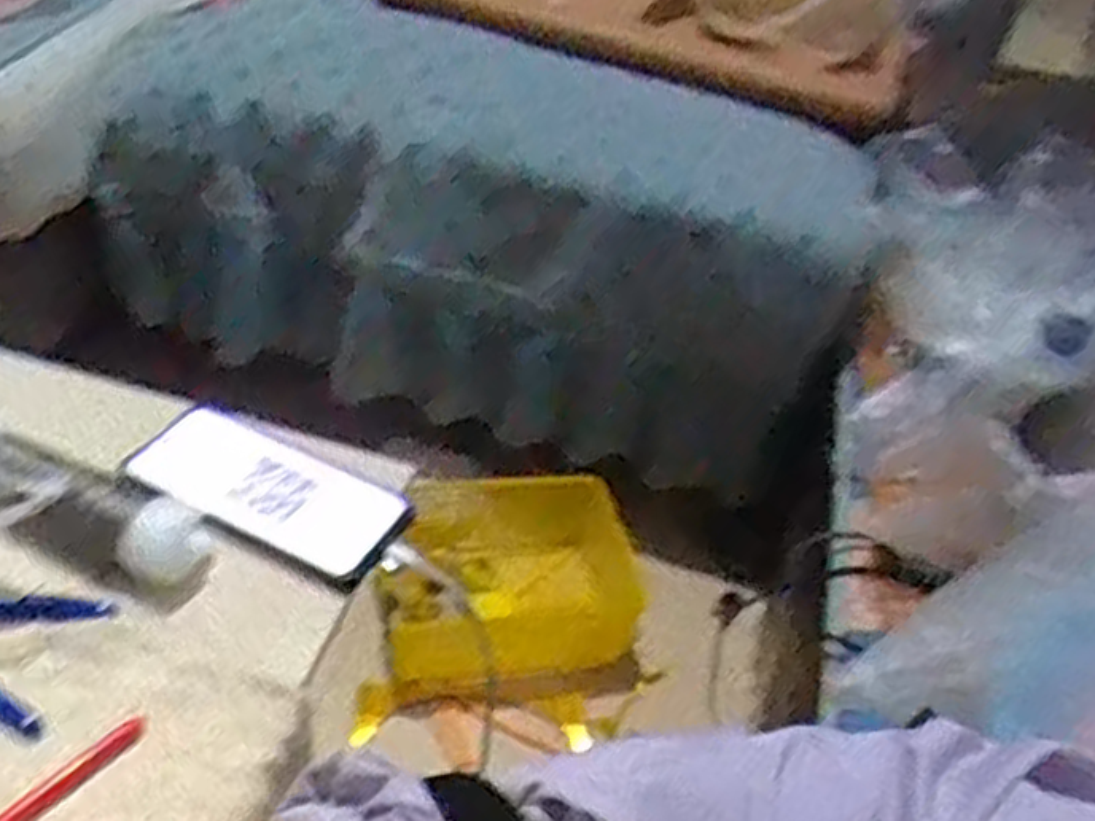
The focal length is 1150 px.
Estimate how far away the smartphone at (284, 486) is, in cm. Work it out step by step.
Edge pixels: (157, 434), (385, 552)
True size across the line of sight ≈ 14.6 cm
Size in the image = sqrt((385 - 157)^2 + (552 - 434)^2) = 257 px
Depth = focal length * true size / size in the image = 1150 * 14.6 / 257 = 65.3 cm
